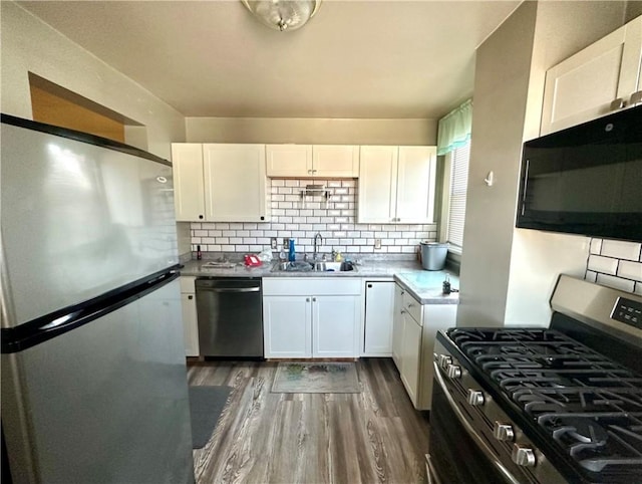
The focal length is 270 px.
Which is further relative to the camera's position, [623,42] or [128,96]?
[128,96]

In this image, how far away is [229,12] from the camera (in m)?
1.33

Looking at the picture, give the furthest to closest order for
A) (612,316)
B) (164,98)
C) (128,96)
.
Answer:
(164,98) > (128,96) > (612,316)

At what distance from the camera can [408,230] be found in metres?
3.09

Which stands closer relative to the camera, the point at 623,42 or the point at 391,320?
the point at 623,42

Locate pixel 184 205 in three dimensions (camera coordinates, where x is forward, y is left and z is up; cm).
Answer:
(283, 141, 38)

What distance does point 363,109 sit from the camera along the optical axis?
2686 millimetres

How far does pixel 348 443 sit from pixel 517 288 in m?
1.44

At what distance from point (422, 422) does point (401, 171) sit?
2.19 m

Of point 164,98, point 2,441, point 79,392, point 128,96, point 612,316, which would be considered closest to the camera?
point 2,441

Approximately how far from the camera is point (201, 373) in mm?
2592

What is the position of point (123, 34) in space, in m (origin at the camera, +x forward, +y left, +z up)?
(1.51, 1.09, 1.14)

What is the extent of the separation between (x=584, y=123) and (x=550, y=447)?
99 cm

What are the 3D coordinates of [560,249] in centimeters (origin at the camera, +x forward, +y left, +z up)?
(128, -111, -4)

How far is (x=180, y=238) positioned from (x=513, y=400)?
2.98 metres

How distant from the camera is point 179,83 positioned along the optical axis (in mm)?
2152

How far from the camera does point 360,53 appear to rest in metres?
1.66

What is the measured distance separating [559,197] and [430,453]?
4.10 ft

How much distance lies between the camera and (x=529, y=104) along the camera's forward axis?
1190 mm

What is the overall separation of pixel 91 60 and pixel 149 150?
72 centimetres

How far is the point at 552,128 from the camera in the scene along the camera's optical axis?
1.14 meters

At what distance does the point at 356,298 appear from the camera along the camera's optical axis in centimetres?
265

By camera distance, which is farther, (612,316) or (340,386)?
(340,386)
